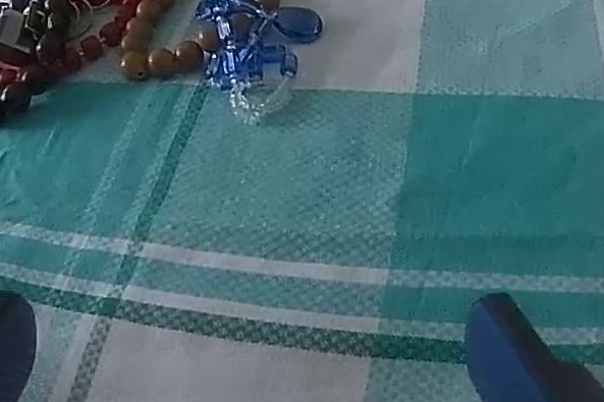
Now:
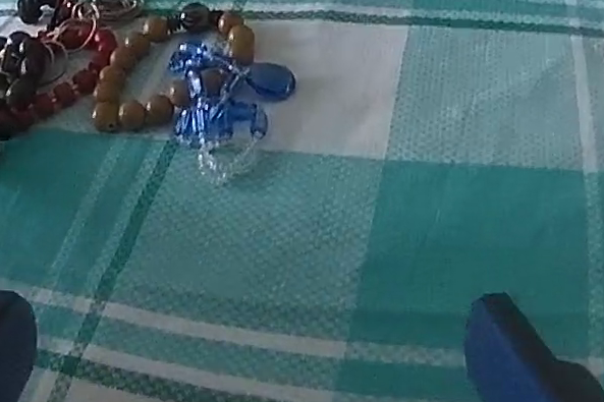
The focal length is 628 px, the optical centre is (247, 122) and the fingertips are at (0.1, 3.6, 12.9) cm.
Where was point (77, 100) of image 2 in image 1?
[105, 52]
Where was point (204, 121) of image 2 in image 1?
[235, 63]
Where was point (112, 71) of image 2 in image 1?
[139, 23]
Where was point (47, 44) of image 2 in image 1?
[72, 0]
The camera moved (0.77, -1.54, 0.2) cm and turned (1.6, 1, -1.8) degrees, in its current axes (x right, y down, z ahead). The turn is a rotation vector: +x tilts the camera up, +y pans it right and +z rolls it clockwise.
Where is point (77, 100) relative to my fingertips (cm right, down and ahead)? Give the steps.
Same point in image 1: (105, 52)
Lens distortion: small
Without the rotation = (105, 52) rotated by (-1.6, -1, 1.8) degrees = (96, 65)
Parallax in y = 65 − 100 = -35 px
Pixels from centre = 65 − 122 = -57 px
Depth = (focal length × move down − pixels from centre × move ahead) ÷ parallax = (628 × (-1.54) − (-57) × 0.2) ÷ (-35) = (-967.12 − (-11.4)) ÷ (-35) = -955.72 ÷ (-35) = 27.3 cm
Right of the camera ≈ -7.6 cm
Down from the camera ≈ -1.0 cm
From the fingertips = (right, down, depth) − fingertips = (-7.6, -1.0, 27.3) − (0.1, 3.6, 12.9) = (-7.7, -4.6, 14.4) cm
Would closing now pinch that exact spot? no
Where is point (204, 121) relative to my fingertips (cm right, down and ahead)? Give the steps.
Same point in image 1: (235, 63)
Lens distortion: small
Without the rotation = (235, 63) rotated by (-1.6, -1, 1.8) degrees = (226, 80)
Parallax in y = 80 − 121 = -41 px
Pixels from centre = 80 − 122 = -42 px
Depth = (focal length × move down − pixels from centre × move ahead) ÷ parallax = (628 × (-1.54) − (-42) × 0.2) ÷ (-41) = (-967.12 − (-8.4)) ÷ (-41) = -958.72 ÷ (-41) = 23.4 cm
Right of the camera = (x − centre x) × depth ÷ focal length = (204 − 247) × 23.4 ÷ 628 = -1.6 cm
Down from the camera = (y − centre y) × depth ÷ focal length = (121 − 122) × 23.4 ÷ 628 = 0.0 cm
From the fingertips = (right, down, depth) − fingertips = (-1.6, 0.0, 23.4) − (0.1, 3.6, 12.9) = (-1.7, -3.6, 10.5) cm
Would closing now pinch that exact spot? no
